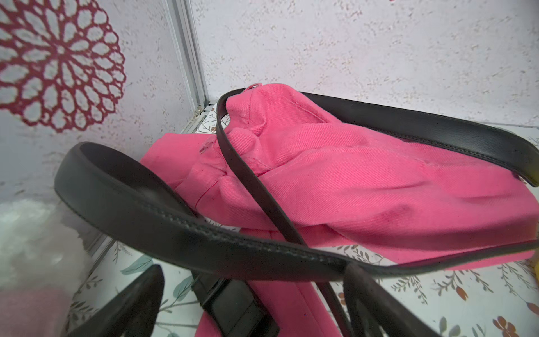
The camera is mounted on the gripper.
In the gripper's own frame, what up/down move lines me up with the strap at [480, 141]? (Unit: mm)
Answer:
For the arm to point straight at the strap at [480, 141], its up/down shift in gripper coordinates is 23 millimeters up.
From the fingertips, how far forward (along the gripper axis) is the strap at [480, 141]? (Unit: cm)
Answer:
For the fingertips to be even with the strap at [480, 141], the arm must advance 12.1 centimeters.
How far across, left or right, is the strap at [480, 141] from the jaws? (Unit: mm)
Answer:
In the left-right direction, the strap at [480, 141] is displaced from the claw by 230 millimeters to the right.
